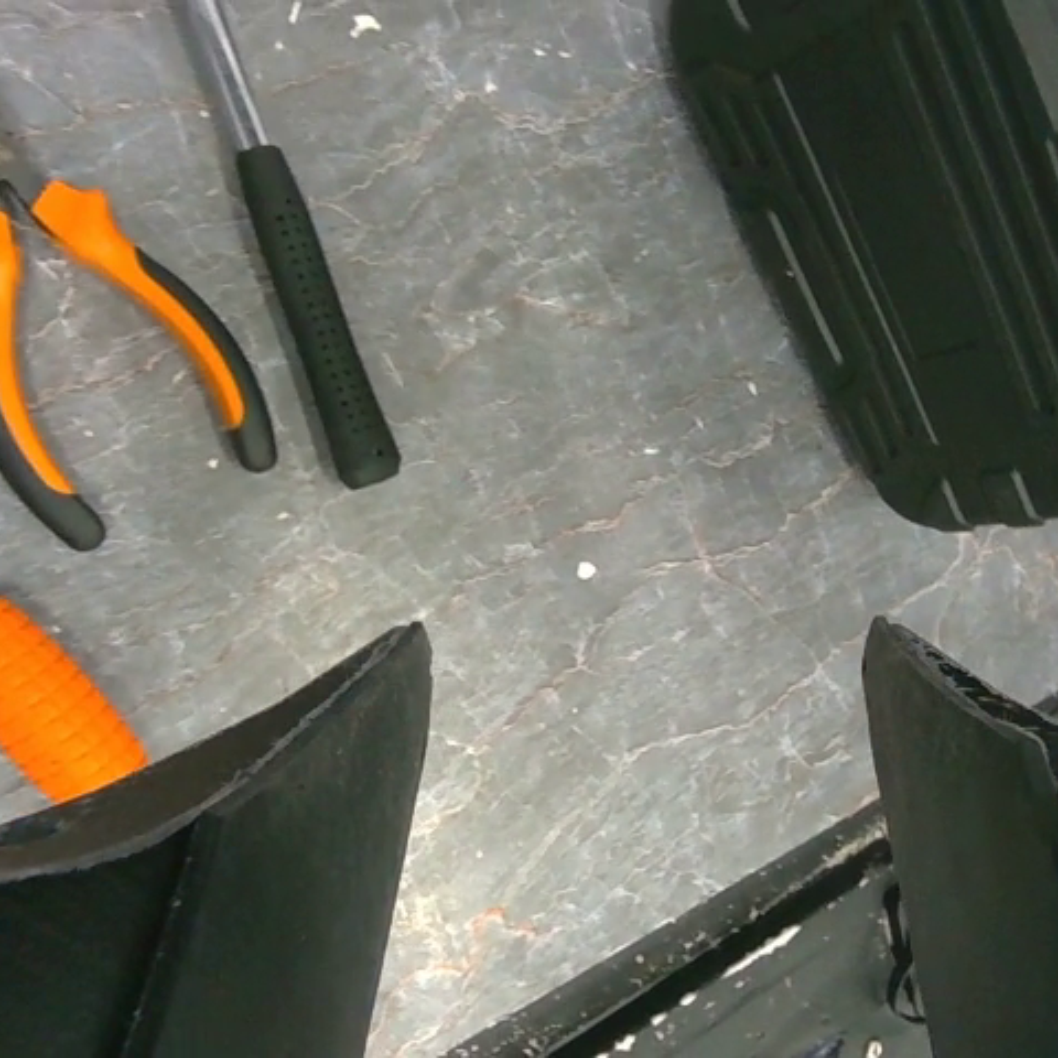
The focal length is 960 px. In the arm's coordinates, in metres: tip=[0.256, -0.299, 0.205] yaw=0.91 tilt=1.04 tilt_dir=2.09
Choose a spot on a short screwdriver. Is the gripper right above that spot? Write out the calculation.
Short screwdriver: pixel (38, 706)
Going straight down, the gripper lands at: (323, 611)
Offset right in the picture ≈ -0.078 m
Offset up in the picture ≈ -0.022 m
Picture right, in the arm's axes = (cos(yaw), sin(yaw)) = (cos(0.91), sin(0.91)) = (0.614, 0.790)
Picture up, in the arm's axes = (-sin(yaw), cos(yaw)) = (-0.790, 0.614)
Move = offset right × picture right + offset up × picture up = -0.078 × (0.614, 0.790) + (-0.022) × (-0.790, 0.614) = (-0.031, -0.075) m
Goal = tip + move = (0.256, -0.299) + (-0.031, -0.075) = (0.225, -0.374) m
Length of the move = √((-0.031)² + (-0.075)²) = 0.081 m
Lined up (within 0.02 m)? 0.081 ≥ 0.02, so no
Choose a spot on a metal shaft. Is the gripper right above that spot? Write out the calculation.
Metal shaft: pixel (208, 60)
Going straight down, the gripper lands at: (323, 611)
Offset right in the picture ≈ -0.040 m
Offset up in the picture ≈ 0.168 m
Picture right, in the arm's axes = (cos(yaw), sin(yaw)) = (cos(0.91), sin(0.91)) = (0.614, 0.790)
Picture up, in the arm's axes = (-sin(yaw), cos(yaw)) = (-0.790, 0.614)
Move = offset right × picture right + offset up × picture up = -0.040 × (0.614, 0.790) + 0.168 × (-0.790, 0.614) = (-0.157, 0.072) m
Goal = tip + move = (0.256, -0.299) + (-0.157, 0.072) = (0.099, -0.227) m
Length of the move = √((-0.157)² + 0.072²) = 0.173 m
Lined up (within 0.02 m)? 0.173 ≥ 0.02, so no
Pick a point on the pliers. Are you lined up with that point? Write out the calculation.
Pliers: pixel (5, 192)
Going straight down, the gripper lands at: (323, 611)
Offset right in the picture ≈ -0.089 m
Offset up in the picture ≈ 0.114 m
Picture right, in the arm's axes = (cos(yaw), sin(yaw)) = (cos(0.91), sin(0.91)) = (0.614, 0.790)
Picture up, in the arm's axes = (-sin(yaw), cos(yaw)) = (-0.790, 0.614)
Move = offset right × picture right + offset up × picture up = -0.089 × (0.614, 0.790) + 0.114 × (-0.790, 0.614) = (-0.145, 0.000) m
Goal = tip + move = (0.256, -0.299) + (-0.145, 0.000) = (0.111, -0.299) m
Length of the move = √((-0.145)² + 0.000²) = 0.145 m
Lined up (within 0.02 m)? 0.145 ≥ 0.02, so no
